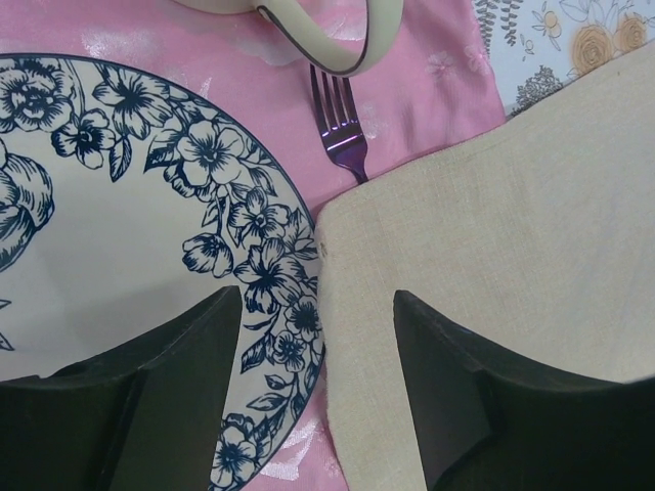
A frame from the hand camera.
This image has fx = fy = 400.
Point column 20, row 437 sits 4.6 cm from the camera.
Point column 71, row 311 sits 17.8 cm from the camera.
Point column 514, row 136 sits 24.1 cm from the camera.
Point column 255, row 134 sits 19.9 cm from the camera.
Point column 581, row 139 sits 27.9 cm from the camera.
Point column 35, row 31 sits 15.9 cm from the camera.
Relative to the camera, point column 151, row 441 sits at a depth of 7.3 cm.
